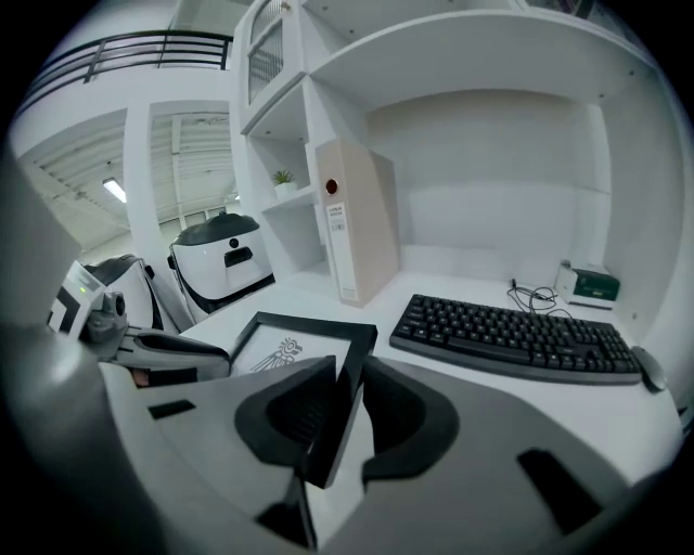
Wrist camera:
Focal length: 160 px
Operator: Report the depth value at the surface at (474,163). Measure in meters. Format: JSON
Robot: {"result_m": 0.324}
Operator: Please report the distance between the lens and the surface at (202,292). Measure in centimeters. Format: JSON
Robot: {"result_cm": 67.3}
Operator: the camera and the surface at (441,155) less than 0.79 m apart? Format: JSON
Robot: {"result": true}
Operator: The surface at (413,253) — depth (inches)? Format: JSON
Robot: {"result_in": 18.4}
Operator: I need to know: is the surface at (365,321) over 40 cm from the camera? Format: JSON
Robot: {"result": false}
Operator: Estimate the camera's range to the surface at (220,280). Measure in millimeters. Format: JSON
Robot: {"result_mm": 721}
